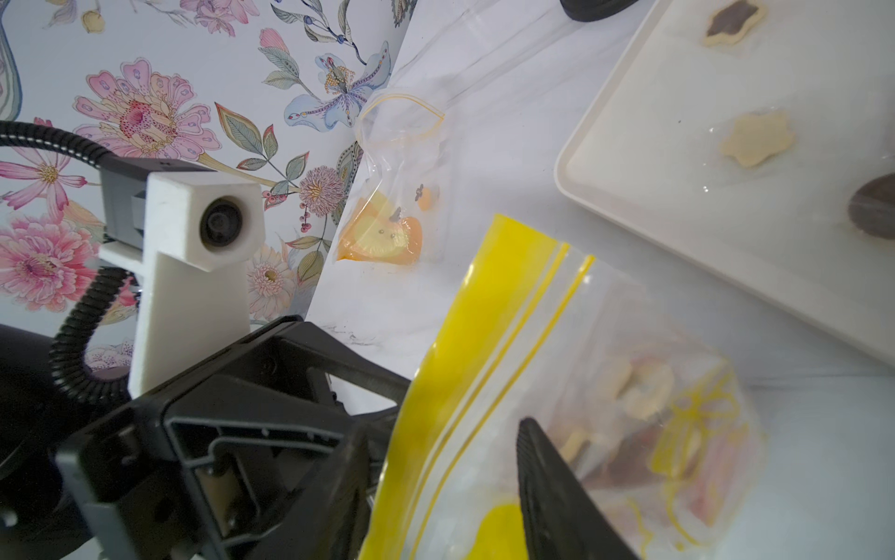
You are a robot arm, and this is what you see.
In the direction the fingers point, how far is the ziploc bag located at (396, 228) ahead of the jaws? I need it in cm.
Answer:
30.8 cm.
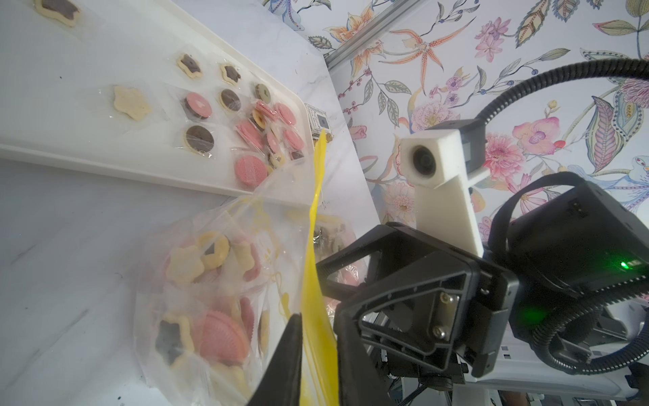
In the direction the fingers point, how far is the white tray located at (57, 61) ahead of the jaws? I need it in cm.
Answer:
15.3 cm.
